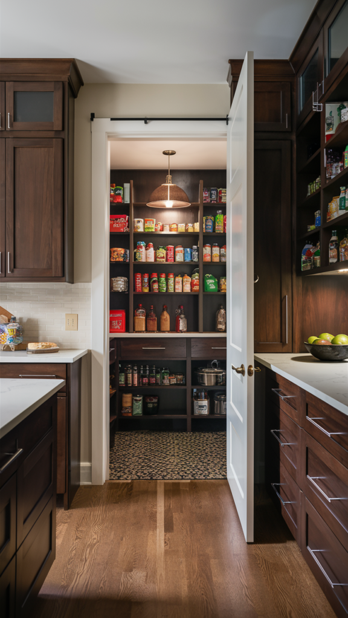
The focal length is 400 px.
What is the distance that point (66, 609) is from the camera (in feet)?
5.17

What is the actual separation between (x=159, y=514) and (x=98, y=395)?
0.84 metres

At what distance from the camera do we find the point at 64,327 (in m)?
2.73

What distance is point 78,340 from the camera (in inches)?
107

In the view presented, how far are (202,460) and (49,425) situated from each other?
1.88 metres

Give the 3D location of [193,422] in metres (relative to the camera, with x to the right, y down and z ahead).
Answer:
(0.20, 1.17, 4.11)

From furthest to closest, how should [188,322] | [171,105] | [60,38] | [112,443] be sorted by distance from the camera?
1. [188,322]
2. [112,443]
3. [171,105]
4. [60,38]

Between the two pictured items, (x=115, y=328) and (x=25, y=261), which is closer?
(x=25, y=261)

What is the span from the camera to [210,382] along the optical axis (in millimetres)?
3936

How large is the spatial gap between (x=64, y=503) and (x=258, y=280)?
182 centimetres

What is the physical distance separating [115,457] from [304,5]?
3215 mm

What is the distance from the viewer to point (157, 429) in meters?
4.07

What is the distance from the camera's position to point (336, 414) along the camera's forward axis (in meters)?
1.40

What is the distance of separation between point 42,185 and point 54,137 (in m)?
0.31

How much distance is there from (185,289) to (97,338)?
1.55 m

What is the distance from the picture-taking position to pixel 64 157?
97.9 inches

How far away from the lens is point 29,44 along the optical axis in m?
2.35

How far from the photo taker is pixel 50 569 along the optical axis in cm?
184

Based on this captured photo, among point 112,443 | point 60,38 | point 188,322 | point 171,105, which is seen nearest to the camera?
point 60,38

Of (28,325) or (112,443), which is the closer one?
(28,325)

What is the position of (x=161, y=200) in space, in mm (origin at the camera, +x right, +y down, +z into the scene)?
(-118, -984, 3604)

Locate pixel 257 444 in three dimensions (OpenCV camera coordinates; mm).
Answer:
(557, 909, 2660)
